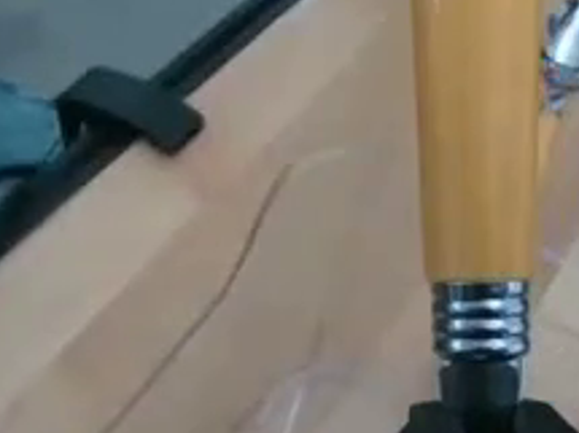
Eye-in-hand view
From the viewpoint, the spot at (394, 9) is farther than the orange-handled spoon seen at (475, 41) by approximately 0.363 m.
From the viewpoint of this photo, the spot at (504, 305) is 0.097 m away.
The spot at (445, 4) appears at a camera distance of 0.095 m.
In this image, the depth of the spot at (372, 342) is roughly 0.329 m.
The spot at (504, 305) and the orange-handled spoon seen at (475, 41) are 0.029 m apart.
